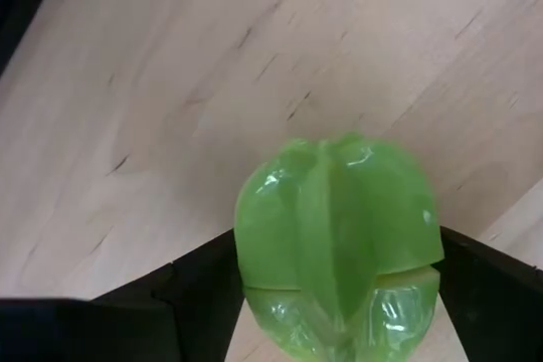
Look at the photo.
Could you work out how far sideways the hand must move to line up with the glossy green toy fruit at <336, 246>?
left by 0.5 centimetres
